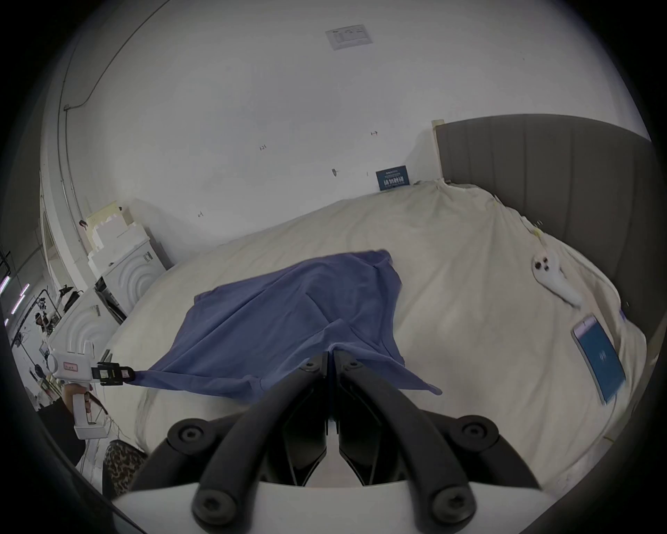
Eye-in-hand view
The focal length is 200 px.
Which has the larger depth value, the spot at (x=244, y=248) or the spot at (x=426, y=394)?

The spot at (x=244, y=248).

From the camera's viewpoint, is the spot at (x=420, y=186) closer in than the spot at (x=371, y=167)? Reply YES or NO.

YES.

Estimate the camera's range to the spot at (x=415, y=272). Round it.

38 centimetres.

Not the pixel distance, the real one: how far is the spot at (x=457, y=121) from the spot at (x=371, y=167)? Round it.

53 centimetres.

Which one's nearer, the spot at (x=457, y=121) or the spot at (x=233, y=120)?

The spot at (x=457, y=121).

